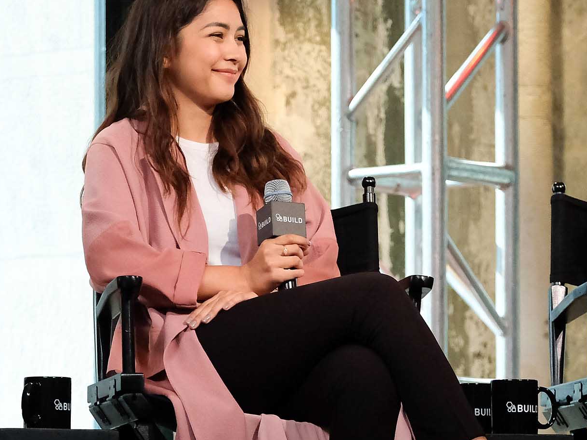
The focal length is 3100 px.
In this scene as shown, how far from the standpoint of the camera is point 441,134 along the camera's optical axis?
23.8 feet

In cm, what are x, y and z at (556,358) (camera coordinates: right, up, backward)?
(50, -26, -589)

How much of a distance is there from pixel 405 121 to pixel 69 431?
3384 mm

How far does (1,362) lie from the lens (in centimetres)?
770

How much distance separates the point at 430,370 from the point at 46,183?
11.0 feet

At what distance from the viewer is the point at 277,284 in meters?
5.02

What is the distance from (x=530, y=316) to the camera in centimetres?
804

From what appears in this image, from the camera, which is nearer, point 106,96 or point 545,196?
point 106,96

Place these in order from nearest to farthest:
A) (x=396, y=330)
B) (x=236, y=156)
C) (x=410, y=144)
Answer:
(x=396, y=330) → (x=236, y=156) → (x=410, y=144)

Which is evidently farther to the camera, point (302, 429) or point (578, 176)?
point (578, 176)

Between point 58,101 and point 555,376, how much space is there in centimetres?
231

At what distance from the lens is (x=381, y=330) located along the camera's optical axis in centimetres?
462

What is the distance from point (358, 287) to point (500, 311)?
2858mm

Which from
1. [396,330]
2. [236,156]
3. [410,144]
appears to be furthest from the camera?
[410,144]

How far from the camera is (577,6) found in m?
8.30

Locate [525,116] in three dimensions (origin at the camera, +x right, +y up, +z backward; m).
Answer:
(0.62, 0.28, -8.27)

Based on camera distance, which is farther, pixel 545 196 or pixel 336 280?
pixel 545 196

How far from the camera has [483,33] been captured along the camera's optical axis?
27.9 ft

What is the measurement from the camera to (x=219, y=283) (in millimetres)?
5115

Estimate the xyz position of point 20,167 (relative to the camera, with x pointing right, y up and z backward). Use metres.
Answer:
(-0.68, 0.13, -7.77)

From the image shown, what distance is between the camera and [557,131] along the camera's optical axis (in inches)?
327

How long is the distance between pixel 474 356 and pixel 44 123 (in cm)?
131

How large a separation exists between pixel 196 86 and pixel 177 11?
14 centimetres
